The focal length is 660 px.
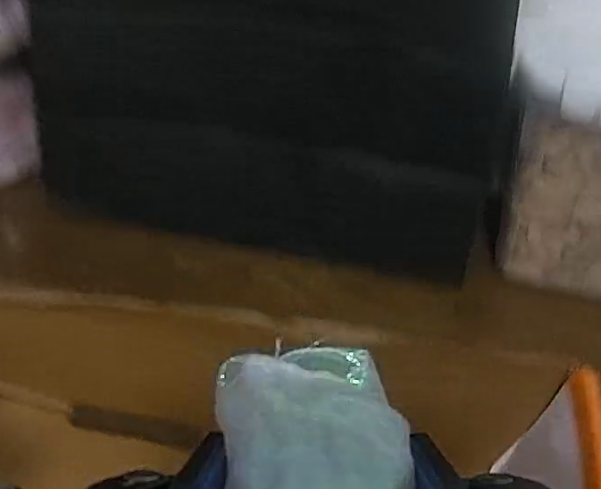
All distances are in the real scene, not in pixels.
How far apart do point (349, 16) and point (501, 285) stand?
0.534 ft

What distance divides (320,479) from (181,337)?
0.12 m

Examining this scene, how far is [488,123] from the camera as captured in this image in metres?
0.29

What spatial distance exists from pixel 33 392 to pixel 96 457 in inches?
1.76

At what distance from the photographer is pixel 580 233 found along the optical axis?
31.9 centimetres

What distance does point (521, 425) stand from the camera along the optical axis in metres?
0.22

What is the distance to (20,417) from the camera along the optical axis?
261 millimetres

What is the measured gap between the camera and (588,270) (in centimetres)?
33.0

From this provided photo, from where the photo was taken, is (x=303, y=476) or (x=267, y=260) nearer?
(x=303, y=476)

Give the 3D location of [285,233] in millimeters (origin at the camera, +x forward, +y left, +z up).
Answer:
(360, 8, 6)

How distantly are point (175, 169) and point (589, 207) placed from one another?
219mm

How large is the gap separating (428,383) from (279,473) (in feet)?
0.35

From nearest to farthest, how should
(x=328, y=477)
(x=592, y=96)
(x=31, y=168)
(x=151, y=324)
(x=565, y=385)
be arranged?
(x=328, y=477) → (x=565, y=385) → (x=151, y=324) → (x=592, y=96) → (x=31, y=168)

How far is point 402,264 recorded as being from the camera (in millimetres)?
348

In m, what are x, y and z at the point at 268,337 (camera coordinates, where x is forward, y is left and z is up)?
(0.219, 0.011, -0.031)

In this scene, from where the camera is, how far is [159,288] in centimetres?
34.2

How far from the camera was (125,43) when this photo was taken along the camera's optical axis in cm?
32.8

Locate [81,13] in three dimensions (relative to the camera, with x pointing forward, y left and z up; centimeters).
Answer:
(32.4, 11.5, 12.3)

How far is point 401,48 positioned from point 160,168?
0.15 m

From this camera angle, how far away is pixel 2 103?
1.290ft

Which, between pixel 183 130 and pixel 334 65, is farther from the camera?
pixel 183 130

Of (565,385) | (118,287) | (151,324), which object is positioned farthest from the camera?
(118,287)

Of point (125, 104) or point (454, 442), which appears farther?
point (125, 104)
